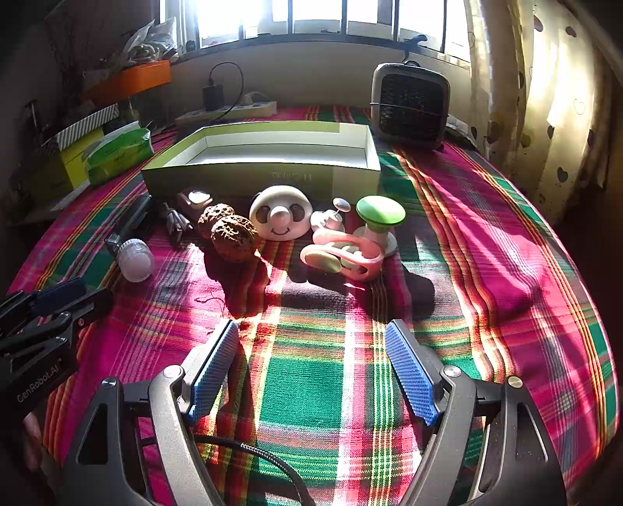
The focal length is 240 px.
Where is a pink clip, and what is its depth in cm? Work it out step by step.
Position in the image: (370, 259)
Opposite edges: (311, 244), (381, 265)
Span in pixels = sqrt((381 - 311)^2 + (265 - 244)^2) = 73 px
Physical span ≈ 4.4 cm
Distance = focal length * physical span / span in pixels = 240 * 4.4 / 73 = 14.5 cm
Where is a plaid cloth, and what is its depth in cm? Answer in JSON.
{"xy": [481, 278], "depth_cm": 14.6}
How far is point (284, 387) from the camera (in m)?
0.102
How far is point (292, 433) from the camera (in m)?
0.087
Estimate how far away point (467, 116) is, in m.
0.491
